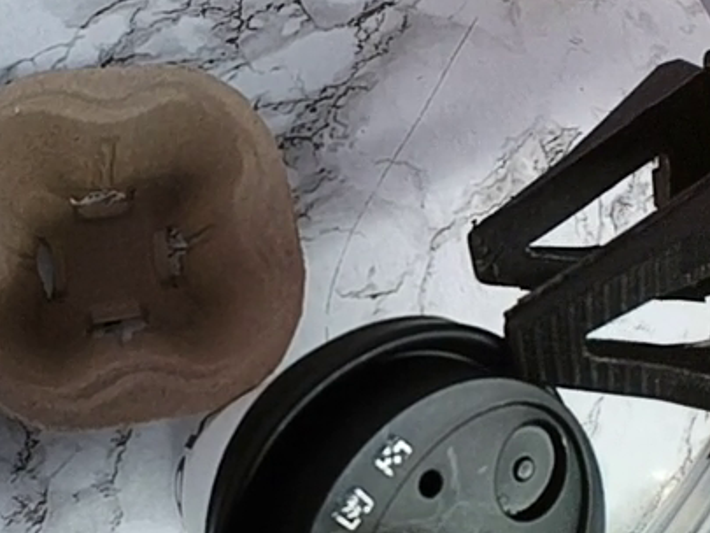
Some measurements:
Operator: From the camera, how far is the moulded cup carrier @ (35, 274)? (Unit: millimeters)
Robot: Approx. 170 mm.
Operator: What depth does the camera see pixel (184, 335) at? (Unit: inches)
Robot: Approx. 7.6 in.
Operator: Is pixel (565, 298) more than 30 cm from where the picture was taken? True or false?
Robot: False.
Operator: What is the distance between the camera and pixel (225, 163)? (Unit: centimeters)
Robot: Approx. 18.2 cm.
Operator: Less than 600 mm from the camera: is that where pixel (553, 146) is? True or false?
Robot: True.
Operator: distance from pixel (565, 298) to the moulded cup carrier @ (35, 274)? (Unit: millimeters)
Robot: Approx. 155 mm.
